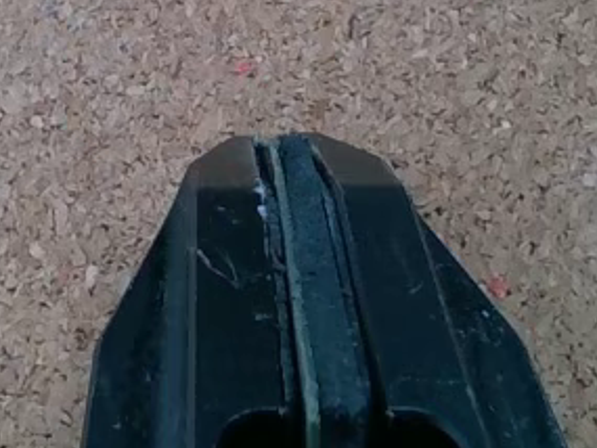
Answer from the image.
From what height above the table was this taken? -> approximately 0.102 metres
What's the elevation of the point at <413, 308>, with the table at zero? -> approximately 0.034 metres
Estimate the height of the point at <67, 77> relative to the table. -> approximately 0.000 metres
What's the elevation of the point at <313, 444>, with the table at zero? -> approximately 0.037 metres
